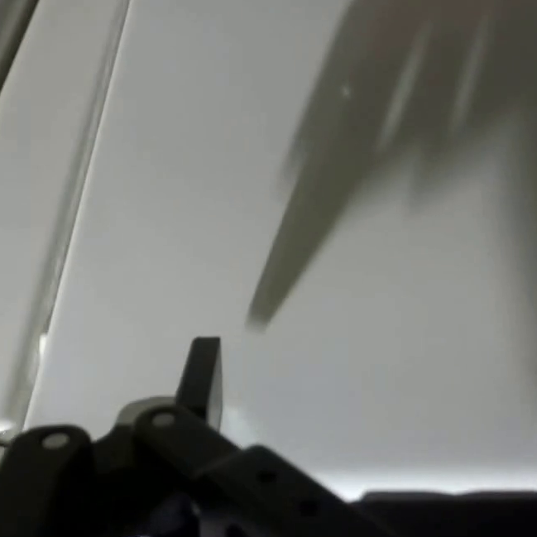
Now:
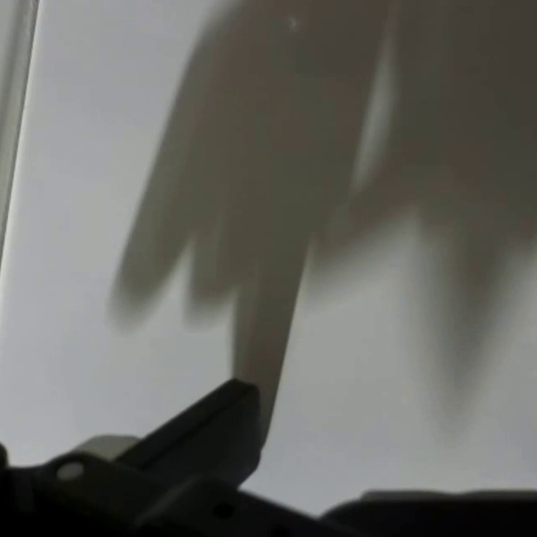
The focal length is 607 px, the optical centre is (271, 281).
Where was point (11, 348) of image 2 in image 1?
[77, 307]
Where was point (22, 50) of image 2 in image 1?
[99, 87]
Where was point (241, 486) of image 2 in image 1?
on the gripper
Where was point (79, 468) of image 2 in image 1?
on the gripper
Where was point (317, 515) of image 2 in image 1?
on the gripper
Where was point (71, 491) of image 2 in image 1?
on the gripper
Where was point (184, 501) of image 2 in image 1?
on the gripper
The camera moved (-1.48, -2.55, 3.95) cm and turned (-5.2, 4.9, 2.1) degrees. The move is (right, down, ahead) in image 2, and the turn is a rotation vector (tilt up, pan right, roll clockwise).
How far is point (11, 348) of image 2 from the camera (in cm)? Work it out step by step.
Same point in image 1: (77, 307)
Lens distortion: small
Corrected for the turn = (77, 307) rotated by (5.2, -4.9, -2.1) degrees = (18, 260)
Shift in y = 260 − 348 = -88 px
Pixels from centre = 260 − 281 = -21 px
Depth = (focal length × move down − pixels from centre × move ahead) / shift = (607 × (-2.55) − (-21) × 3.95) / (-88) = (-1547.85 − (-82.95)) / (-88) = -1464.9 / (-88) = 16.6 cm
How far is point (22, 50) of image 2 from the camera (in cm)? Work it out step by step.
Same point in image 1: (99, 87)
Lens distortion: small
Corrected for the turn = (99, 87) rotated by (5.2, -4.9, -2.1) degrees = (26, 25)
Shift in y = 25 − 50 = -25 px
Pixels from centre = 25 − 281 = -256 px
Depth = (focal length × move down − pixels from centre × move ahead) / shift = (607 × (-2.55) − (-256) × 3.95) / (-25) = (-1547.85 − (-1011.2)) / (-25) = -536.65 / (-25) = 21.5 cm
